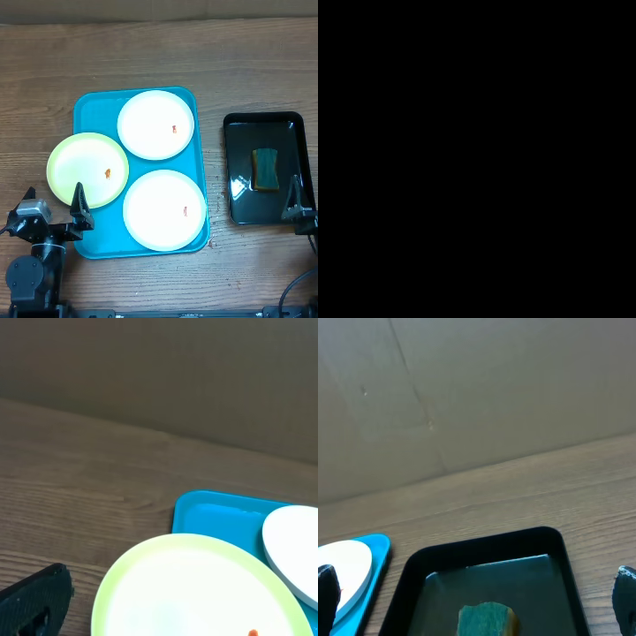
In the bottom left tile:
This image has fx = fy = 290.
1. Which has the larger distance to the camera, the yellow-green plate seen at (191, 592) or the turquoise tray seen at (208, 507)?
The turquoise tray, it's more distant.
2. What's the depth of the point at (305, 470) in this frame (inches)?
Close to 22 in.
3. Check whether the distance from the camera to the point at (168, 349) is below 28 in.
yes
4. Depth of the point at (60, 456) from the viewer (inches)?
Around 19 in.
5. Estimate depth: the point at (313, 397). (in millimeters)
Around 522 mm.
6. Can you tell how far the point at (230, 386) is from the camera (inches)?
Around 22 in.
